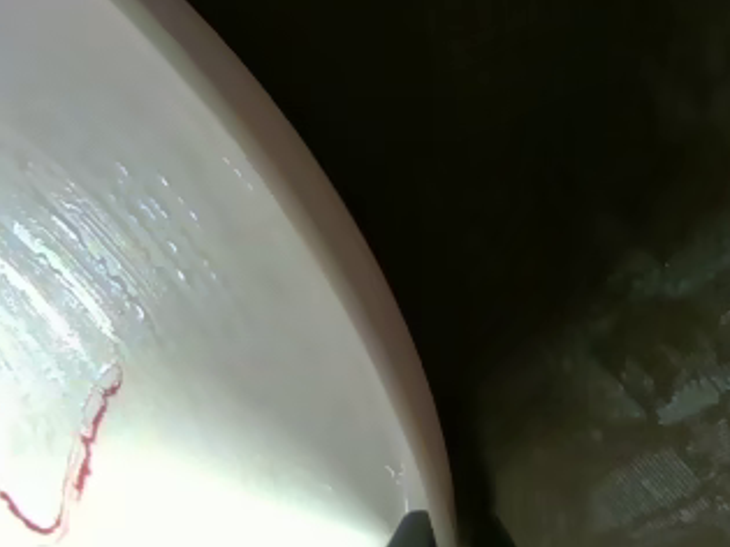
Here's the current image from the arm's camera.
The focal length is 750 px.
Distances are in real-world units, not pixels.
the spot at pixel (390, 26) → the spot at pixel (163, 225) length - 4.2 centimetres
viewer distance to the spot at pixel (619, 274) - 7.8 centimetres
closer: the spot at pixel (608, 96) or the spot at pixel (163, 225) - The spot at pixel (608, 96)
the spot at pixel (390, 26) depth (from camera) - 7.6 centimetres
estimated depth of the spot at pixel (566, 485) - 9.3 centimetres
